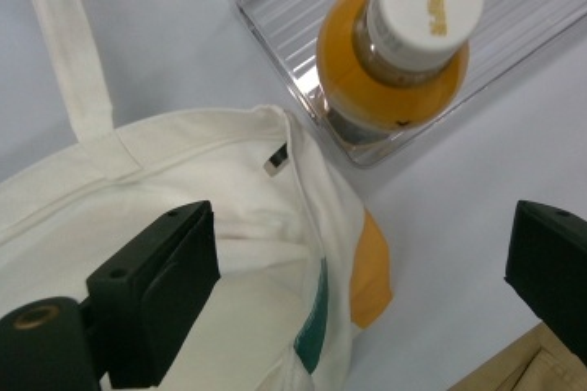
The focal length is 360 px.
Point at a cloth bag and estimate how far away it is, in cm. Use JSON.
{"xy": [300, 294], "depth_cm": 19.9}
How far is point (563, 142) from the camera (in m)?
0.275
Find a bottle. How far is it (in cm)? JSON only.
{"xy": [392, 43], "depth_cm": 9.8}
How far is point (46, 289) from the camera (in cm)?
16.7
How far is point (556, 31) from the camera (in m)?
0.268
